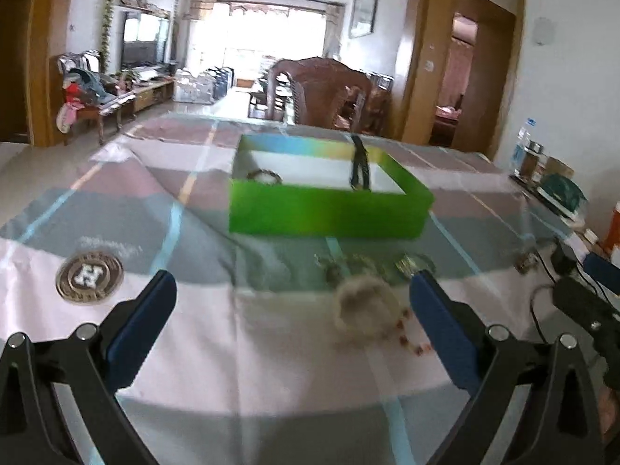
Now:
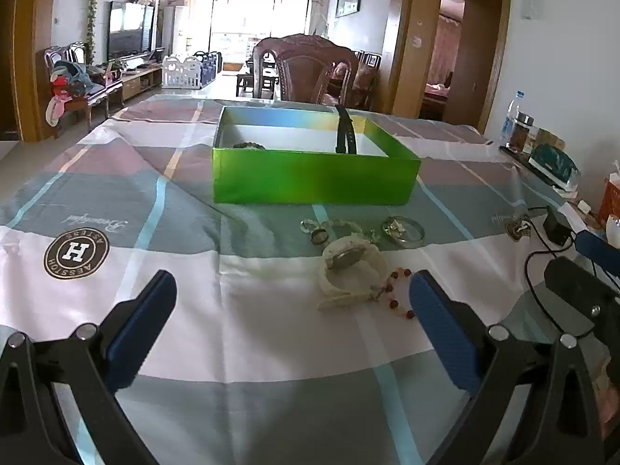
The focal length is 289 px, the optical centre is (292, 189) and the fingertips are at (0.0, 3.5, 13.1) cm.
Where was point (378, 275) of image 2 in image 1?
[390, 313]
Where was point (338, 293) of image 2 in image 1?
[351, 331]
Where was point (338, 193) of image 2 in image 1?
[352, 228]
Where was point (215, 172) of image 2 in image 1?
[231, 202]
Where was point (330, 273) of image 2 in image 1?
[344, 311]
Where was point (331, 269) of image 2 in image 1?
[345, 307]
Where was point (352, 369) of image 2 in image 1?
[362, 404]
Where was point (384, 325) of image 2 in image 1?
[394, 361]
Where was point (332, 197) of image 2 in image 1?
[346, 232]
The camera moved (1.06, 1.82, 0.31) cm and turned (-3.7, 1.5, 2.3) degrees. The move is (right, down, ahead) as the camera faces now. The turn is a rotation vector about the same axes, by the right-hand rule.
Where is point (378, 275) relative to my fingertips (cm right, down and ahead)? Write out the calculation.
Match in image 1: (390, 313)
Lens distortion: too large to triangulate
Estimated depth ≈ 26.3 cm
Right of the camera ≈ 8.4 cm
Down from the camera ≈ 8.3 cm
Offset = (right, down, depth) - fingertips = (8.4, 8.3, 26.3) - (0.0, 3.5, 13.1) = (8.4, 4.8, 13.2) cm
If I closed now, would that point be between the fingertips? no
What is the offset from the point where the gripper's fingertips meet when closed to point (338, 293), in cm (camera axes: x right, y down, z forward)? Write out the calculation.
Match in image 1: (351, 331)
Lens distortion: too large to triangulate
Estimated depth ≈ 23.5 cm
Right of the camera ≈ 4.0 cm
Down from the camera ≈ 9.0 cm
Offset = (right, down, depth) - fingertips = (4.0, 9.0, 23.5) - (0.0, 3.5, 13.1) = (4.0, 5.5, 10.4) cm
If I closed now, would that point be between the fingertips? no
